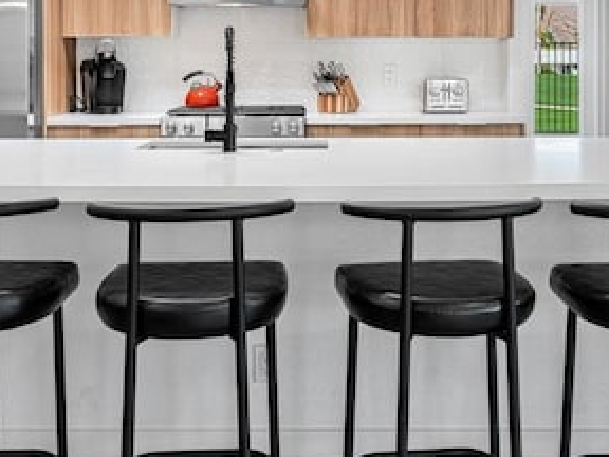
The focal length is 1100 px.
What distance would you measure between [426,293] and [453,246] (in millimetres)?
780

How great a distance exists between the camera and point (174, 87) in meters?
6.61

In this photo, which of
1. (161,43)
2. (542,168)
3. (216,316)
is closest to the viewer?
(216,316)

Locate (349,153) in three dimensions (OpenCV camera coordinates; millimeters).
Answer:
(143, -235, 3433)

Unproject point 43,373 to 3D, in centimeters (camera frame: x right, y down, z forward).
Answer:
(-76, 42, 329)

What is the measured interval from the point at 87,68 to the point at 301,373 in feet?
12.0

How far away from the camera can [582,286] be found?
2.46 m

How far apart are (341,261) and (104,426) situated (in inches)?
33.4

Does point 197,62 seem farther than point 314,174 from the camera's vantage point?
Yes

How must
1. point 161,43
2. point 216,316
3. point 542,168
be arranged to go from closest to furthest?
1. point 216,316
2. point 542,168
3. point 161,43

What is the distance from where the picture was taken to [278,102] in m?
6.58

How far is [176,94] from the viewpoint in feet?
21.7

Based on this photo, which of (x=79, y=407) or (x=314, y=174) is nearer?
(x=314, y=174)

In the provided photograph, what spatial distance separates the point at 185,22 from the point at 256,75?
0.53 meters

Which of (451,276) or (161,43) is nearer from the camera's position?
(451,276)

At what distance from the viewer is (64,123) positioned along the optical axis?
5943 millimetres

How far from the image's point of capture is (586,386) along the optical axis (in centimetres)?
325

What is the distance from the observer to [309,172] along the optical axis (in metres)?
2.82

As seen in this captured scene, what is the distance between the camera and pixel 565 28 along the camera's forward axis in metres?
9.33

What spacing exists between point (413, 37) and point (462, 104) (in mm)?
565

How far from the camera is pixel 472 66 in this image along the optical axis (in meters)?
6.53

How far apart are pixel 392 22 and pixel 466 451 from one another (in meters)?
3.76

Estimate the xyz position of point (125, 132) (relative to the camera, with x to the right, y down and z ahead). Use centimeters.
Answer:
(-96, -52, 601)
